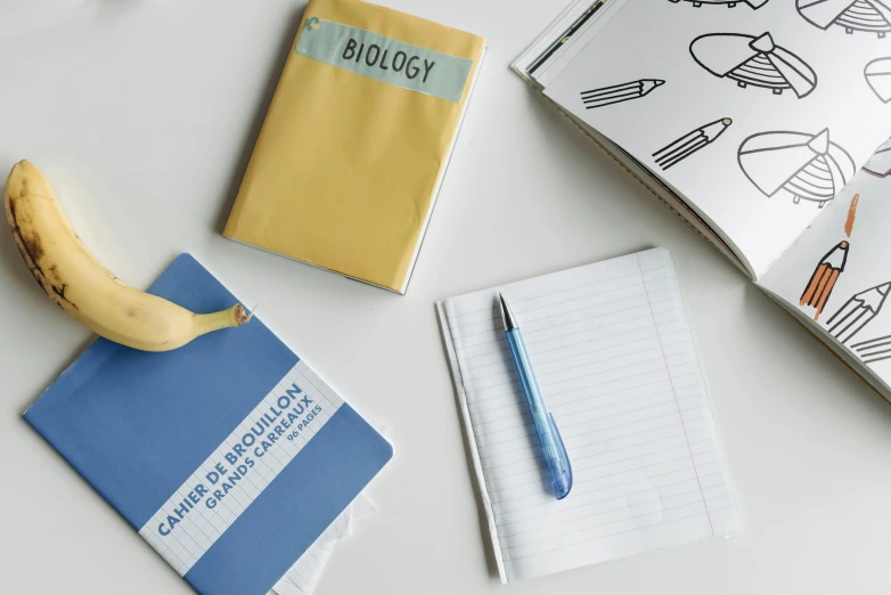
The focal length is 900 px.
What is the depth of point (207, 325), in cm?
61.4
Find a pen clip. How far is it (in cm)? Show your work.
Pixel: (563, 463)
Edges: (553, 414), (565, 496)
Apparent size = √((565 - 553)² + (496 - 414)²) = 83 px
Real size ≈ 5.7 cm
Depth = focal length · real size / apparent size = 900 · 5.7 / 83 = 61.8 cm
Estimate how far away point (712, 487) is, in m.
0.618
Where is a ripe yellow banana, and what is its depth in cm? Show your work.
Pixel: (93, 277)
Edges: (5, 202), (185, 343)
Apparent size = √((185 - 5)² + (343 - 202)²) = 229 px
Real size ≈ 15.4 cm
Depth = focal length · real size / apparent size = 900 · 15.4 / 229 = 60.5 cm
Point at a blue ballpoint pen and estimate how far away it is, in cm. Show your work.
Pixel: (539, 409)
Edges: (500, 295), (566, 494)
Apparent size = √((566 - 500)² + (494 - 295)²) = 210 px
Real size ≈ 14.2 cm
Depth = focal length · real size / apparent size = 900 · 14.2 / 210 = 60.9 cm
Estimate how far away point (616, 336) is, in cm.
62.5
